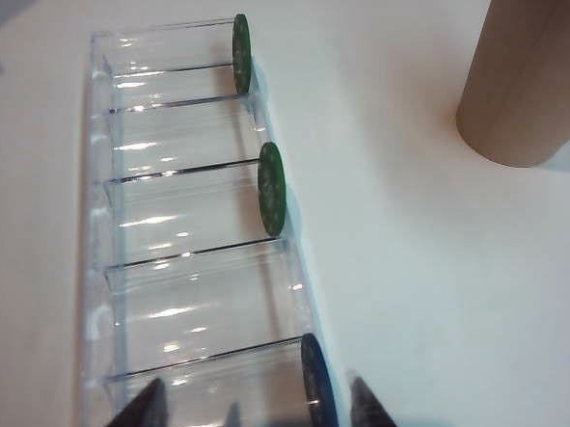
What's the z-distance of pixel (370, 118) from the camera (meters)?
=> That's 0.227 meters.
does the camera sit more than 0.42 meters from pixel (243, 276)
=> Nope
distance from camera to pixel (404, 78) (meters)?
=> It's about 0.242 meters away.
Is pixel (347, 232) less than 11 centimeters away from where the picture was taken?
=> Nope
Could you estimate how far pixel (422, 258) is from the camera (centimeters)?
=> That's 18.7 centimeters.
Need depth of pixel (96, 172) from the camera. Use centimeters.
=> Its depth is about 20.7 centimeters.
